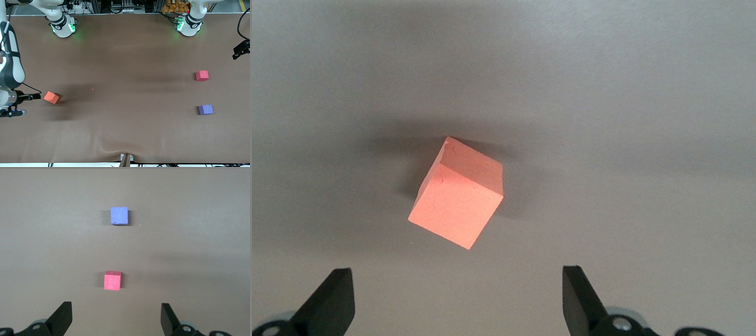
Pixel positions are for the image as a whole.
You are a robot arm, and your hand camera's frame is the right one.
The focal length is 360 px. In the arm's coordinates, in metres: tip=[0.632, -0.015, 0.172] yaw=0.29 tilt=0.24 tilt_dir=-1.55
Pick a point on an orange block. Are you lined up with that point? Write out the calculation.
Orange block: pixel (457, 195)
Where the gripper would land: (481, 140)
Offset right in the picture ~ -0.017 m
Offset up in the picture ~ -0.024 m
Picture right, in the arm's axes = (cos(yaw), sin(yaw)) = (cos(0.29), sin(0.29)) = (0.958, 0.286)
Picture up, in the arm's axes = (-sin(yaw), cos(yaw)) = (-0.286, 0.958)
Move = offset right * picture right + offset up * picture up = -0.017 * (0.958, 0.286) + (-0.024) * (-0.286, 0.958) = (-0.009, -0.028) m
Target = tip + move = (0.632, -0.015) + (-0.009, -0.028) = (0.623, -0.043) m
Distance to move = sqrt((-0.009)**2 + (-0.028)**2) = 0.029 m
Lined up (within 0.02 m)? 0.029 >= 0.02, so no
